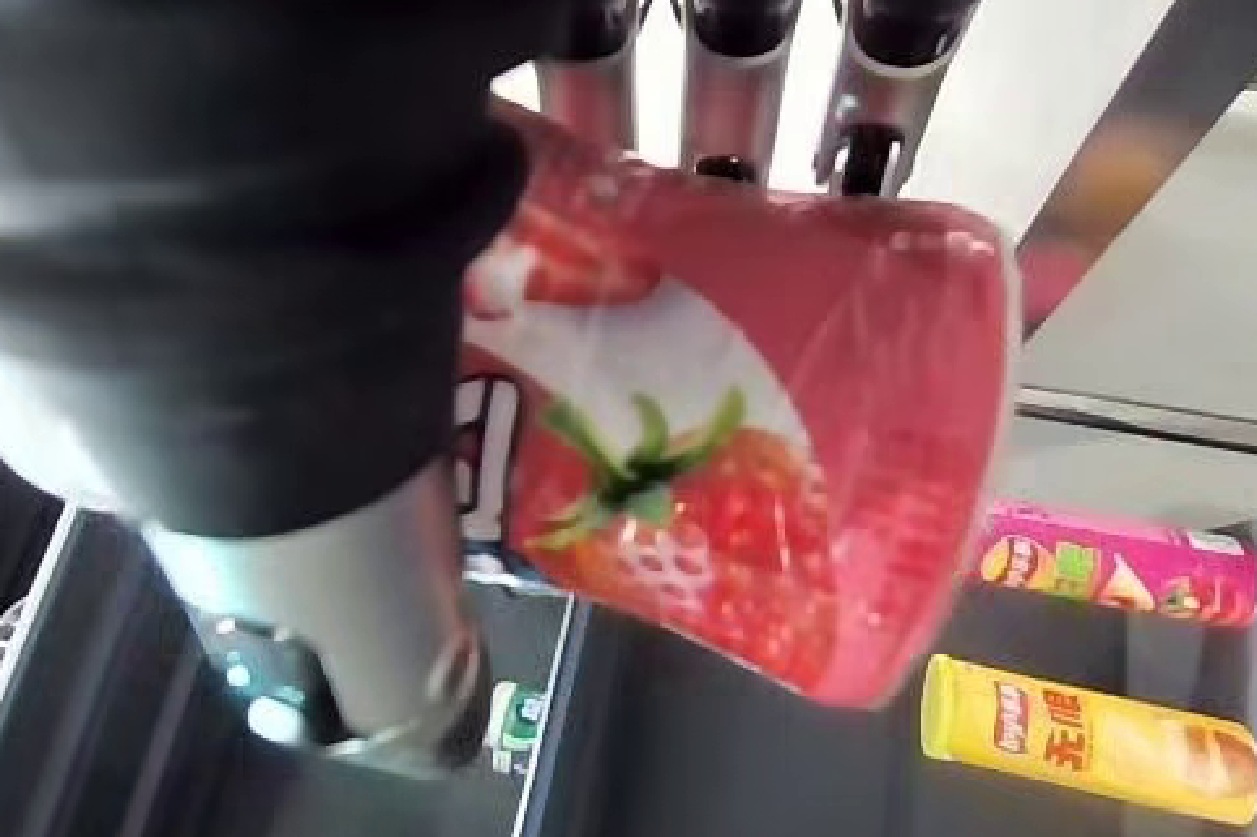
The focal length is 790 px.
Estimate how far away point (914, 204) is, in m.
0.098
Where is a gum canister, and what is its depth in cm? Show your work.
Position in the image: (992, 718)
Edges: (1081, 789), (1103, 695)
Span in the image = √((1103 − 1081)² + (789 − 695)²) = 97 px
Actual span ≈ 6.8 cm
Distance = focal length × actual span / span in the image = 790 × 6.8 / 97 = 55.4 cm
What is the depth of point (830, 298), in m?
0.091
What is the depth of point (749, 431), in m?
0.090
